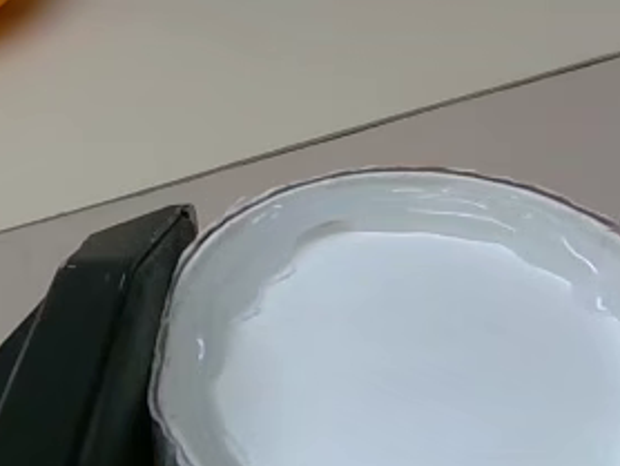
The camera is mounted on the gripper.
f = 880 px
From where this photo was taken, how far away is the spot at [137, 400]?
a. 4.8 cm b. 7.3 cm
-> b
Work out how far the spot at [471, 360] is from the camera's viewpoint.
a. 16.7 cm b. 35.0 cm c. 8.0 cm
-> c
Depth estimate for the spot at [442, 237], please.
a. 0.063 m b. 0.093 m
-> b
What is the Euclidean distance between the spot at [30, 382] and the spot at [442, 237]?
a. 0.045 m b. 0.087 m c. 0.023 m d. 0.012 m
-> a
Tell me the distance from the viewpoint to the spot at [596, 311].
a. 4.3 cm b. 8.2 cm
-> b
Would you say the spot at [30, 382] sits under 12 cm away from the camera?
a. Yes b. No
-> a
